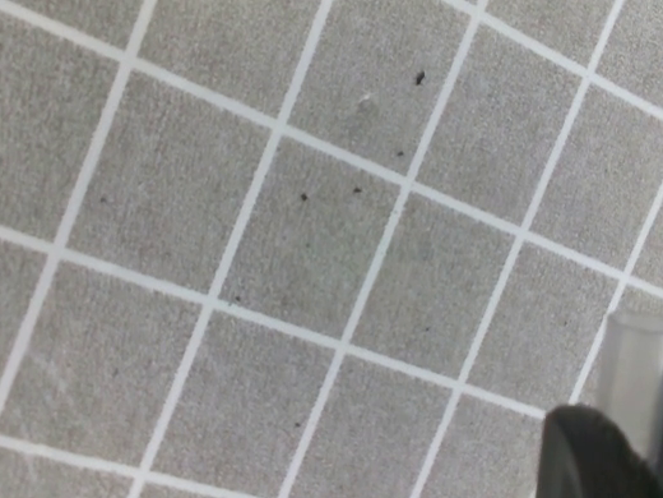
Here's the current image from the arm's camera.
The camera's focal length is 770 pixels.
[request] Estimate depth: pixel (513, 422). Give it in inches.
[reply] Pixel (513, 422) sits about 9.0 in away.
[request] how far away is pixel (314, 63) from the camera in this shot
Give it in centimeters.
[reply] Roughly 19.7 cm.
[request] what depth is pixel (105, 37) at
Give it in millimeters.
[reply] About 182 mm from the camera.
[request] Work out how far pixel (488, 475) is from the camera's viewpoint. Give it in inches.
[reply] 9.0 in or so.
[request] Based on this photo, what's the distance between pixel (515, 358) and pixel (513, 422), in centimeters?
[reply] 2.0 cm or so.
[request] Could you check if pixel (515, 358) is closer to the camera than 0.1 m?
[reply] Nope.
